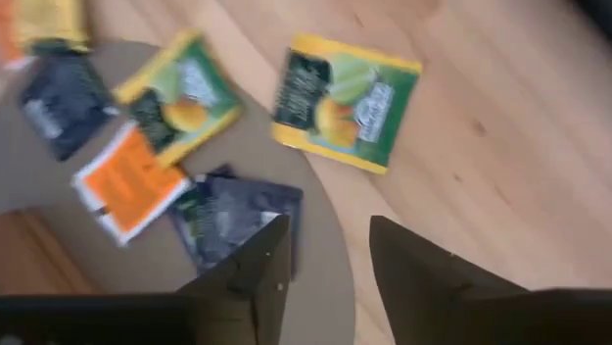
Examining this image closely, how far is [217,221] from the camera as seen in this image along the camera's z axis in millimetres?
218

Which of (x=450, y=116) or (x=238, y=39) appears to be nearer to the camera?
(x=450, y=116)

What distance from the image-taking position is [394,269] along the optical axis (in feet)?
0.278

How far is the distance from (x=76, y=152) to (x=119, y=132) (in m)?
0.050

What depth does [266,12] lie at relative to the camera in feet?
0.632

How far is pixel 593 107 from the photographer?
157 mm

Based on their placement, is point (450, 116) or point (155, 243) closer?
point (450, 116)

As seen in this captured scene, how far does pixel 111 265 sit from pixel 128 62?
0.541ft

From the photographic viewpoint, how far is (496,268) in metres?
0.182

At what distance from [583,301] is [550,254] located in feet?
0.572

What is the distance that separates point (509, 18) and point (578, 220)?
0.111 meters

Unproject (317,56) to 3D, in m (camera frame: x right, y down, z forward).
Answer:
(0.007, -0.067, 0.184)

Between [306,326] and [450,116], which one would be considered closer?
[450,116]

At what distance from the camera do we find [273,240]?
0.270ft

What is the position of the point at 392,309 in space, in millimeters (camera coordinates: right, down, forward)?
(24, 38, 87)

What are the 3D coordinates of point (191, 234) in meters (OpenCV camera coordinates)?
(-0.083, 0.045, 0.229)

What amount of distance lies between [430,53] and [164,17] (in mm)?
172

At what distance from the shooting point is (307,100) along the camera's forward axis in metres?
0.189

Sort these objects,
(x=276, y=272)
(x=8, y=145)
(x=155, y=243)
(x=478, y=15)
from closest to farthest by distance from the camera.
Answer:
(x=276, y=272), (x=478, y=15), (x=155, y=243), (x=8, y=145)

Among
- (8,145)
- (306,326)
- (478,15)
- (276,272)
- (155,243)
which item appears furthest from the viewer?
(8,145)

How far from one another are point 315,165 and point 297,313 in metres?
0.105

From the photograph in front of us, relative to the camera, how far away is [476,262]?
0.604 ft

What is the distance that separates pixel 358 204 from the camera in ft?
0.648
